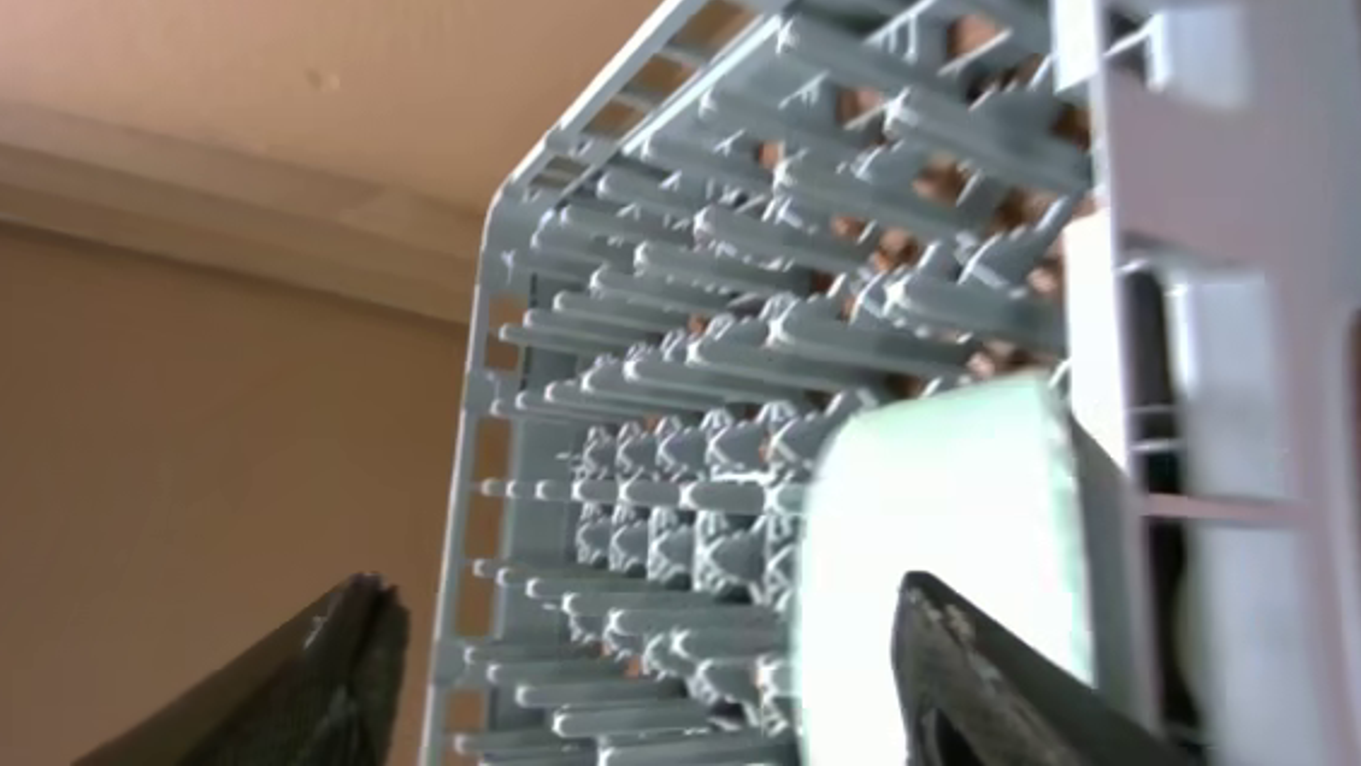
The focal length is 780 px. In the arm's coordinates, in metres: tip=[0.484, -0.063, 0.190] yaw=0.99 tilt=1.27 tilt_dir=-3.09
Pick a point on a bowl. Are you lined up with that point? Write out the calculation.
Bowl: pixel (935, 550)
Spot straight below the gripper: (1098, 633)
Gap right in the picture ~ -0.016 m
Gap up in the picture ~ 0.015 m
Picture right, in the arm's axes = (cos(yaw), sin(yaw)) = (cos(0.99), sin(0.99)) = (0.549, 0.836)
Picture up, in the arm's axes = (-sin(yaw), cos(yaw)) = (-0.836, 0.549)
Move = gap right * picture right + gap up * picture up = -0.016 * (0.549, 0.836) + 0.015 * (-0.836, 0.549) = (-0.021, -0.005) m
Goal = tip + move = (0.484, -0.063) + (-0.021, -0.005) = (0.463, -0.068) m
Length of the move = sqrt((-0.021)**2 + (-0.005)**2) = 0.022 m
Lined up (within 0.02 m)? 0.022 >= 0.02, so no
